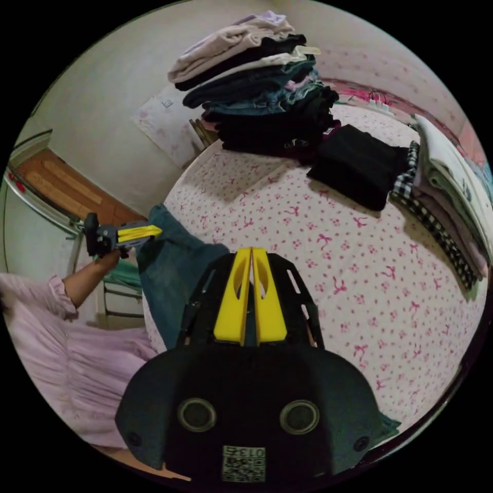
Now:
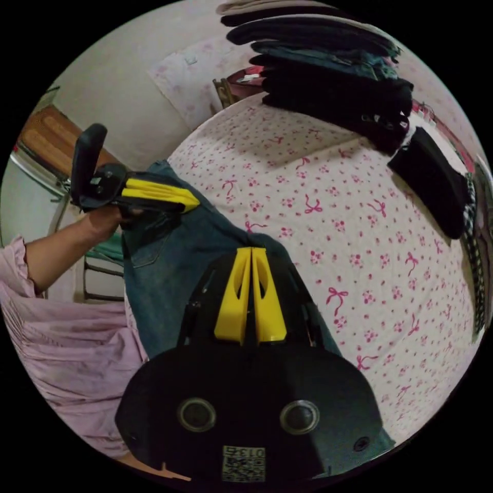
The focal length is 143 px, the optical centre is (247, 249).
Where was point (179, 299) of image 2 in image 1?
[180, 289]
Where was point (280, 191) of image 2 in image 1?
[230, 217]
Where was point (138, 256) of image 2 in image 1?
[151, 269]
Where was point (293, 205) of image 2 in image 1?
[237, 224]
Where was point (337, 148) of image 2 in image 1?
[267, 177]
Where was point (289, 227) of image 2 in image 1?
[235, 238]
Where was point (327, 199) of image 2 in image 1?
[257, 216]
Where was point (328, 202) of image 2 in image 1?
[257, 217]
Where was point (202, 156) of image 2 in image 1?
[186, 200]
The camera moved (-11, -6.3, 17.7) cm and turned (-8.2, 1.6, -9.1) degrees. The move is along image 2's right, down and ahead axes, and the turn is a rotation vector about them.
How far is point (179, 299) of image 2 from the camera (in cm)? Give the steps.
In image 1: (180, 289)
Lens distortion: too large to triangulate
Estimated depth ~ 24.4 cm
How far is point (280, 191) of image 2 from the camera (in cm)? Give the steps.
In image 1: (230, 217)
Lens distortion: small
Corrected for the turn = (230, 217) rotated by (8.2, -1.6, 9.1) degrees = (232, 192)
Parallax in x = 232 - 280 = -48 px
Pixels from centre = 232 - 247 = -15 px
Depth = (focal length * move right - pixels from centre * move ahead) / parallax = (143 * (-11) - (-15) * 17.7) / (-48) = (-1573 - (-265.5)) / (-48) = -1307.5 / (-48) = 27.2 cm
